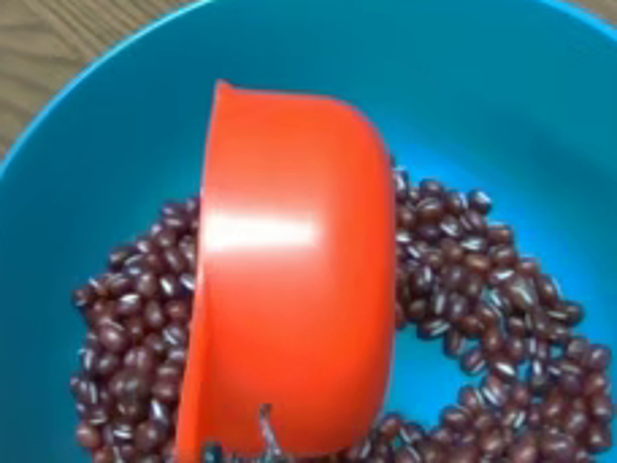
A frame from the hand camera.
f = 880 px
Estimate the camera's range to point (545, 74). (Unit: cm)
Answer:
21.5cm
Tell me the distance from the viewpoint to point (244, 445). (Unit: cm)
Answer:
13.5cm
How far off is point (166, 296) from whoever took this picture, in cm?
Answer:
22.9cm
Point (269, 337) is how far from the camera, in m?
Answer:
0.126m
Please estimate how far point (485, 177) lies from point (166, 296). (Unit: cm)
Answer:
9.3cm
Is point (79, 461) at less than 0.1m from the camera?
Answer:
no
